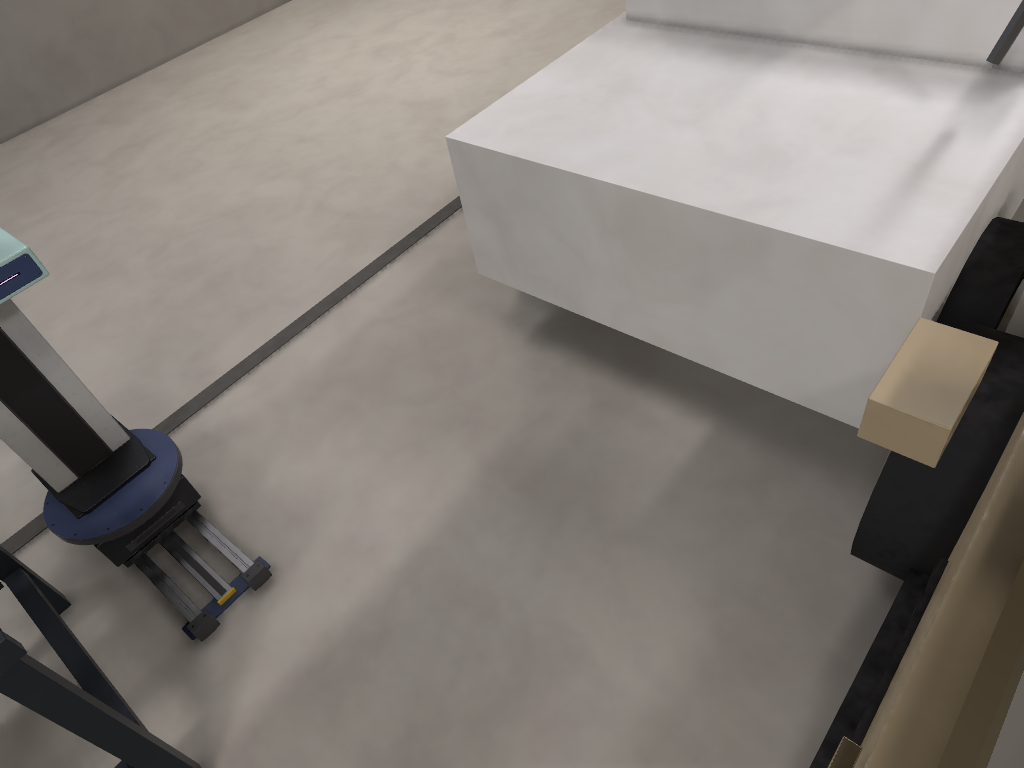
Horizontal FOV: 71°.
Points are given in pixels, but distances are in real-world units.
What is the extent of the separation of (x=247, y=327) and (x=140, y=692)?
5.198ft

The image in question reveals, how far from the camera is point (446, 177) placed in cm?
377.2

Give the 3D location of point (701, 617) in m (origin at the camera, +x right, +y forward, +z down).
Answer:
(0.515, 1.945, 0.635)

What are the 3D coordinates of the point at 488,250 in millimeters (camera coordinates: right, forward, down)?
(-83, 2518, -470)

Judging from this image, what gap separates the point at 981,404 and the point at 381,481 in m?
1.738

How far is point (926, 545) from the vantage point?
1571mm

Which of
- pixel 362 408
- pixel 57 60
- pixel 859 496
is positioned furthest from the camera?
pixel 57 60

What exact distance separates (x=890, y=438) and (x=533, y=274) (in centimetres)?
161.4

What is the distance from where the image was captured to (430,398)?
8.784ft

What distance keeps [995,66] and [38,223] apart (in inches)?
182.37

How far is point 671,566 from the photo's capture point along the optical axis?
2.061 m

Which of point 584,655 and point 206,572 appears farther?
point 206,572

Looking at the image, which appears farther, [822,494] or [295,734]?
[822,494]

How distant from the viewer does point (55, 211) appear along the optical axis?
166.21 inches

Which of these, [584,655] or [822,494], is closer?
[584,655]

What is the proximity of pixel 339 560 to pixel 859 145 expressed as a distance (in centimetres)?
190.8

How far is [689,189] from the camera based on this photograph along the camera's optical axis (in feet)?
6.075

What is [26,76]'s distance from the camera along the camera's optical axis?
16.531 ft

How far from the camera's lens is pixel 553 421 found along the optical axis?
2.505 metres

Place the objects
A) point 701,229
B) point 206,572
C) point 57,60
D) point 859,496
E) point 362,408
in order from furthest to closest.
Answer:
point 57,60 → point 362,408 → point 206,572 → point 859,496 → point 701,229

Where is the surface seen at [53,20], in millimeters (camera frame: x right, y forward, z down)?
(-3227, 5034, -2558)

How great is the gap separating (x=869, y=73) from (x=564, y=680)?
194.5 centimetres

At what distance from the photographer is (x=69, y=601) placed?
2.309 m
